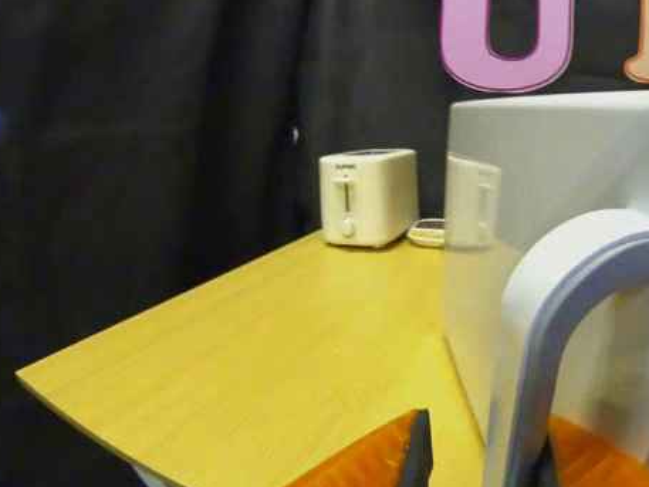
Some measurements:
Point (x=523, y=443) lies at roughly 10 centimeters from the camera.
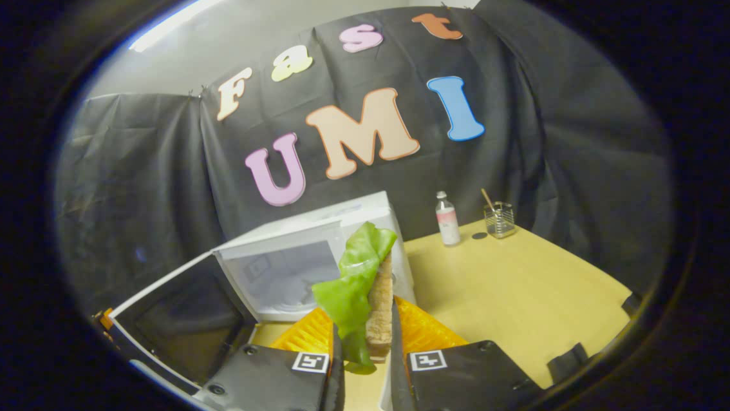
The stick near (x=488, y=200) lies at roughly 59 centimeters from the camera.
